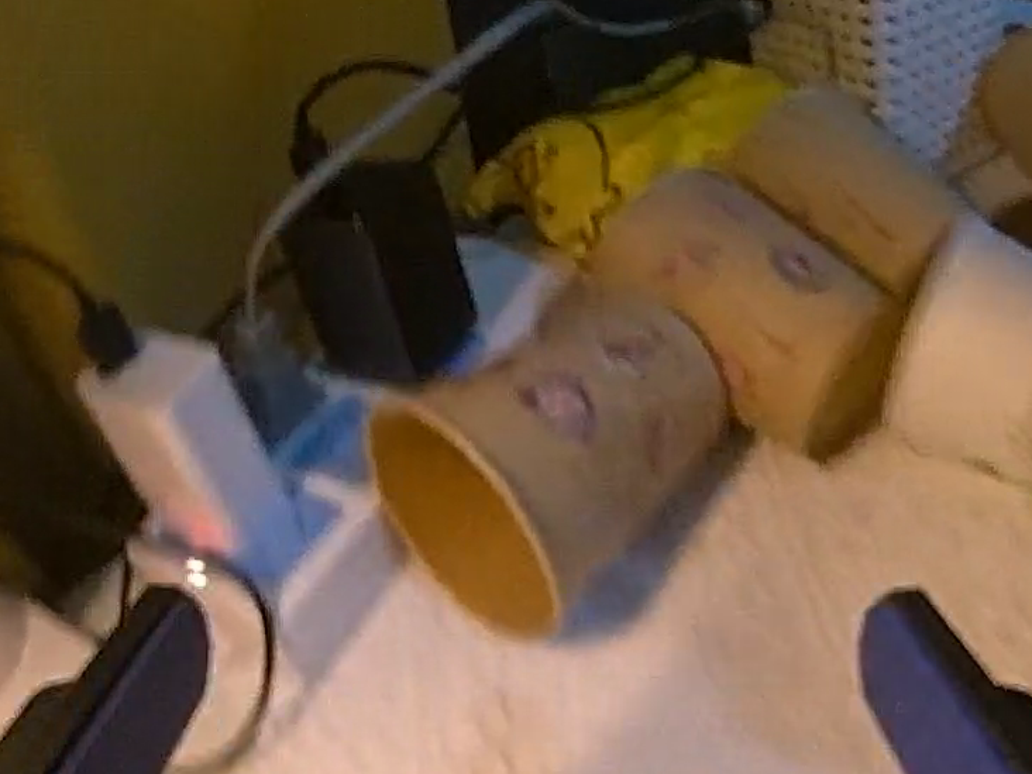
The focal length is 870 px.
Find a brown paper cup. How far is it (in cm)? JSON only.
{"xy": [520, 475], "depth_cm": 18.3}
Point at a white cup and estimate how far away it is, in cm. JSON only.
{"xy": [1029, 379], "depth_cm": 18.3}
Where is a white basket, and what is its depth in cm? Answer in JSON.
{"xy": [897, 30], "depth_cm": 29.5}
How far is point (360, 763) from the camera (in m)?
0.190
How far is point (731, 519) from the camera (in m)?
0.231
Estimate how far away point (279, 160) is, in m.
0.265
